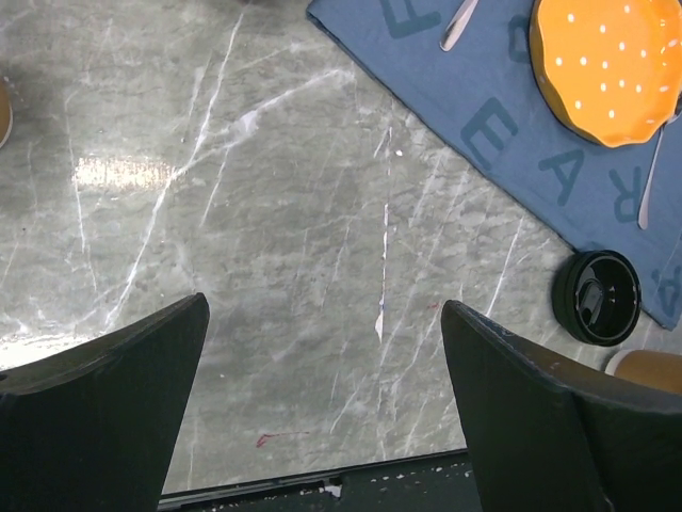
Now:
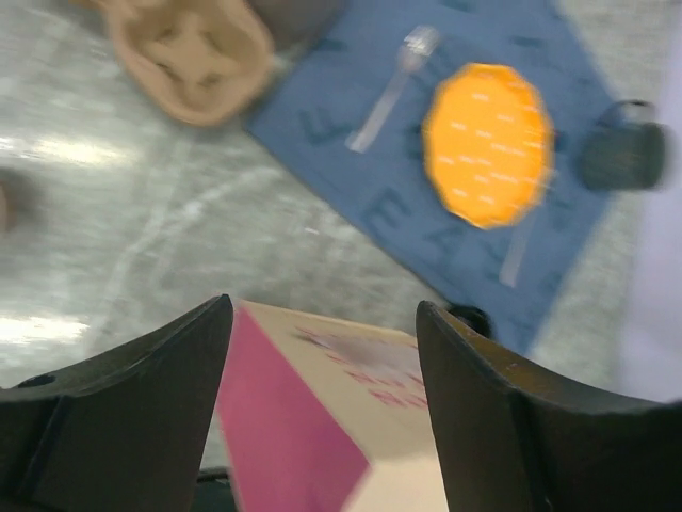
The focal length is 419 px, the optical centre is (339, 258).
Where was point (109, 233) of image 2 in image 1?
[141, 152]
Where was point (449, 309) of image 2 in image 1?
[574, 258]
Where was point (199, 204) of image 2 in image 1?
[257, 115]
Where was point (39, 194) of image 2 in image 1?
[49, 98]
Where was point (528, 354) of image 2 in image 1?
[674, 321]
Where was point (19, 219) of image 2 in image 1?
[23, 131]
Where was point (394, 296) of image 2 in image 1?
[506, 241]
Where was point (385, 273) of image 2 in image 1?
[493, 211]
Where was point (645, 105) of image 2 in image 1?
out of view
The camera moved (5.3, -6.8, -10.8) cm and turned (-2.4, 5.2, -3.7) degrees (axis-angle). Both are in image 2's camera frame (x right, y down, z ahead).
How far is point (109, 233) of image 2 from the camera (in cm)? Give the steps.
Same point in image 1: (141, 152)
Lens distortion: small
With the camera's turn undone = (141, 152) rotated by (2.4, -5.2, 3.7) degrees = (98, 113)
Parallax in y = 113 - 233 = -120 px
Pixels from centre = 113 - 258 = -145 px
Depth = (focal length · move down - pixels from centre · move ahead) / parallax = (419 · (-6.8) - (-145) · (-10.8)) / (-120) = (-2849.2 - 1566) / (-120) = -4415.2 / (-120) = 36.8 cm
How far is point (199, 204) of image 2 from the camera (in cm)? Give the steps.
Same point in image 1: (257, 115)
Lens distortion: small
With the camera's turn undone = (257, 115) rotated by (2.4, -5.2, 3.7) degrees = (226, 85)
Parallax in y = 85 - 204 = -119 px
Pixels from centre = 85 - 258 = -173 px
Depth = (focal length · move down - pixels from centre · move ahead) / parallax = (419 · (-6.8) - (-173) · (-10.8)) / (-119) = (-2849.2 - 1868.4) / (-119) = -4717.6 / (-119) = 39.6 cm
